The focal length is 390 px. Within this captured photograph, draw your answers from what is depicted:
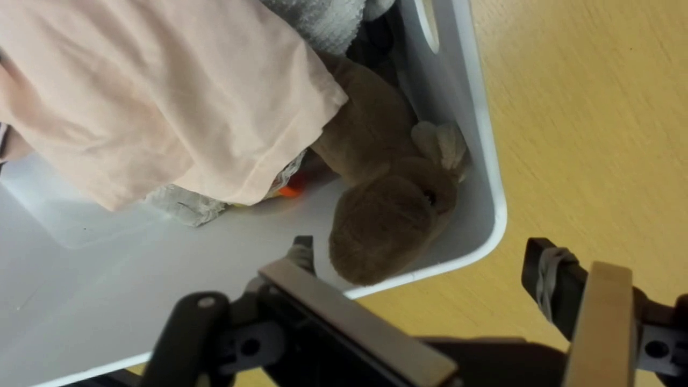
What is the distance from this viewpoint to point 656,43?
0.992 ft

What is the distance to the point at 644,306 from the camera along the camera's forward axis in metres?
0.112

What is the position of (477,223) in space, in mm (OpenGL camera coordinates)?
(67, -14, -200)

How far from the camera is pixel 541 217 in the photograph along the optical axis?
0.383 meters

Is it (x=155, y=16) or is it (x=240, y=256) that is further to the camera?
(x=240, y=256)

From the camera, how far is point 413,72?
277 mm

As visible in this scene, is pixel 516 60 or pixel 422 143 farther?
pixel 516 60

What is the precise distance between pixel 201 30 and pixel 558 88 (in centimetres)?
27.3

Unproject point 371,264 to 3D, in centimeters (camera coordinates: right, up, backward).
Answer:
(1.0, -2.7, -15.8)

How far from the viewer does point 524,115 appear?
33.0cm

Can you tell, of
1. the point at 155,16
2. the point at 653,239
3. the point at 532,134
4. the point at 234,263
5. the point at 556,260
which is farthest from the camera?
the point at 653,239

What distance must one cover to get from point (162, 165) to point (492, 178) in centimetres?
19.3

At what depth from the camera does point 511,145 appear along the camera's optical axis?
0.344m

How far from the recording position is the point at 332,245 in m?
0.164

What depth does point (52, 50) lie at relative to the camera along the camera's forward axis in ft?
0.634

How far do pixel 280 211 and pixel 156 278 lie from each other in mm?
104

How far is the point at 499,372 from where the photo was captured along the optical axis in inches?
3.34

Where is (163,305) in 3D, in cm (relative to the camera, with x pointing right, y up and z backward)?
(-12.1, -7.3, -26.2)

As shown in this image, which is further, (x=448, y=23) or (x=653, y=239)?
(x=653, y=239)

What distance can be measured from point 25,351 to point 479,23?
0.400 m

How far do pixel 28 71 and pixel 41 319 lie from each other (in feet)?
0.658

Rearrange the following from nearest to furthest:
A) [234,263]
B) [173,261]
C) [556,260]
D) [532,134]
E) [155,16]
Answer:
[556,260] < [155,16] < [234,263] < [173,261] < [532,134]

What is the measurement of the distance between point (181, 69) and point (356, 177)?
0.348 ft
